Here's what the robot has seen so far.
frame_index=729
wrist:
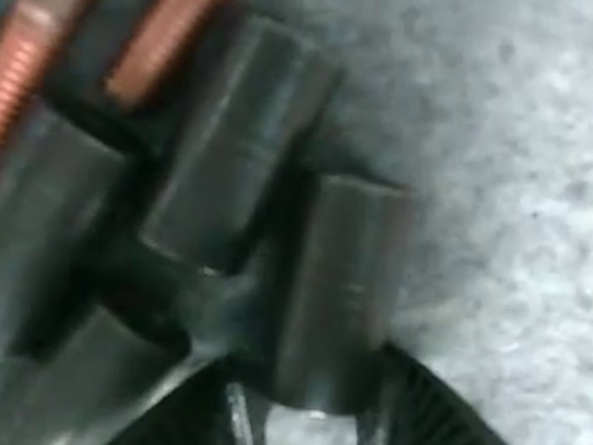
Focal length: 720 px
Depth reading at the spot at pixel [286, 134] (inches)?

approximately 3.6in

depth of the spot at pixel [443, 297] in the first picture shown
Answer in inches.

approximately 4.1in

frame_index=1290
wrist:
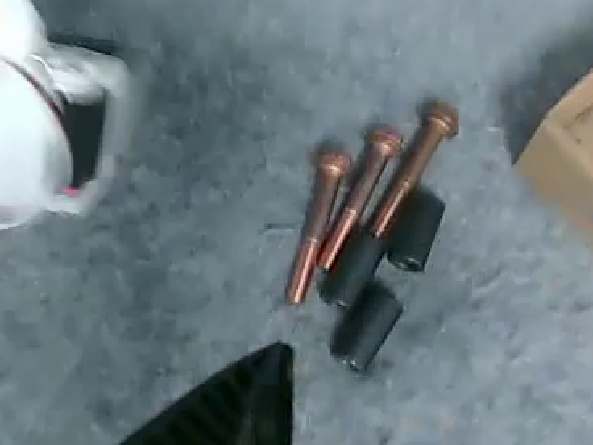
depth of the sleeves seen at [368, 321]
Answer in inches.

approximately 12.2in

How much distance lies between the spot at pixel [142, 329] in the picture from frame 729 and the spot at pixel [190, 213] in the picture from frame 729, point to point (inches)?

approximately 0.8in

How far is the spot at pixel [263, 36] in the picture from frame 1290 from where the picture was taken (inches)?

approximately 14.6in

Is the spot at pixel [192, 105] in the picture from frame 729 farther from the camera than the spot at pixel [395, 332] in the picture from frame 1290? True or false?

false

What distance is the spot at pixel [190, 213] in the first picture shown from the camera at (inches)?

approximately 3.7in

